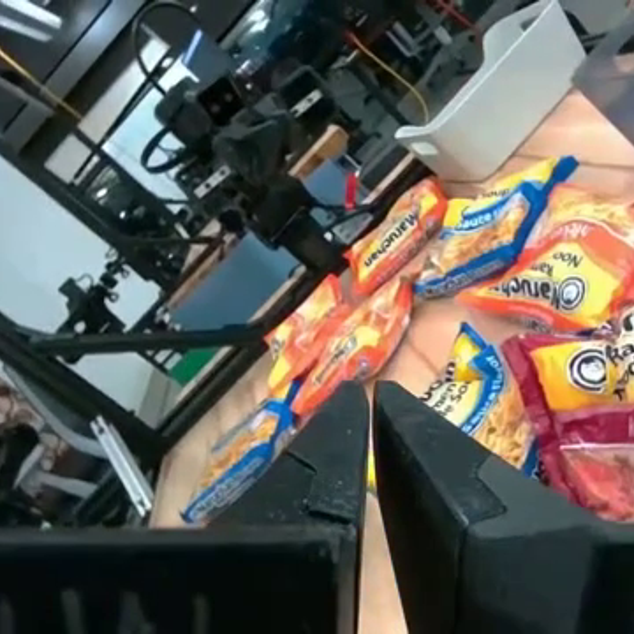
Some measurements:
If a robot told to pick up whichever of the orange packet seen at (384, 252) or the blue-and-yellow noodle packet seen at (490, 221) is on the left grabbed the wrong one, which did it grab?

the blue-and-yellow noodle packet

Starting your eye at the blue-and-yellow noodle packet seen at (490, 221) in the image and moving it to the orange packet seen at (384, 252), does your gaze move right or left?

left

